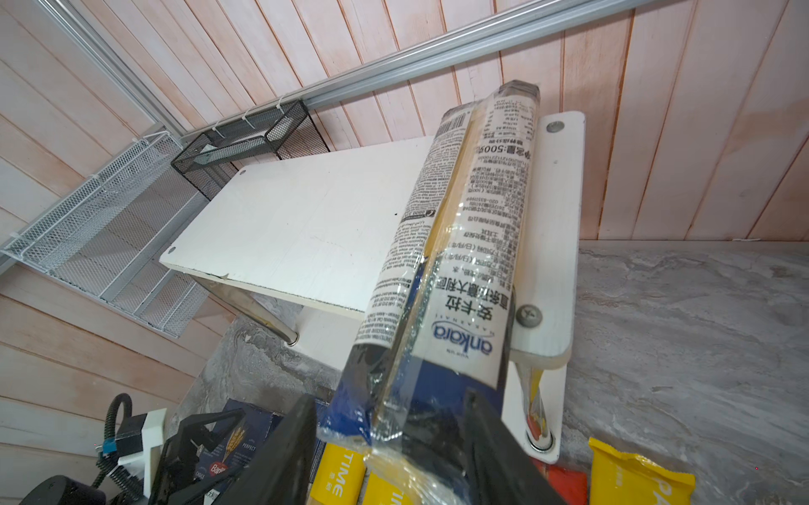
[request] What is the remaining forward travel for the fingers to reach the corner screw at (529,316)? Measure in cm.
[reply] 5.4 cm
[request] How far do the fingertips need to slide left or right to match up with the corner screw at (529,316)? Measure in cm.
[reply] right 7.7 cm
